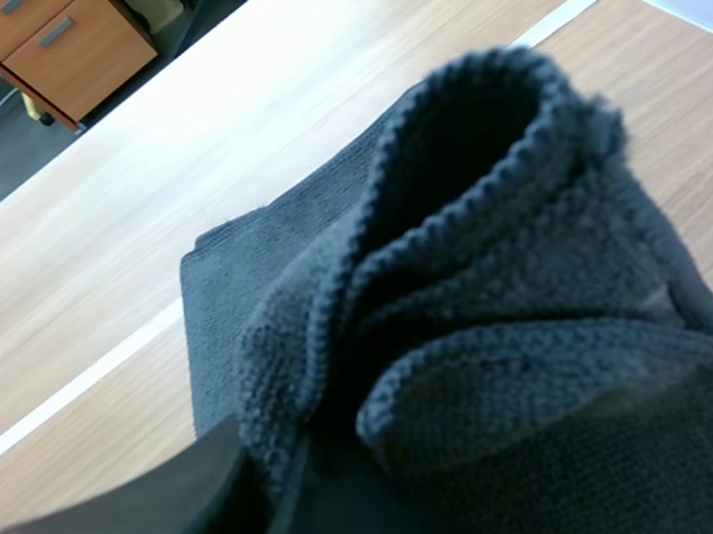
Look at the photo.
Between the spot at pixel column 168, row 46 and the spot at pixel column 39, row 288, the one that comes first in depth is the spot at pixel column 39, row 288.
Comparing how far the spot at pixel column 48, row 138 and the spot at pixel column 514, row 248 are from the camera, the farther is the spot at pixel column 48, row 138.
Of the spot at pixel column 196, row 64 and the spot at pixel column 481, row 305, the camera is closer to the spot at pixel column 481, row 305.
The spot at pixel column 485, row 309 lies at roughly 3.2 inches from the camera.
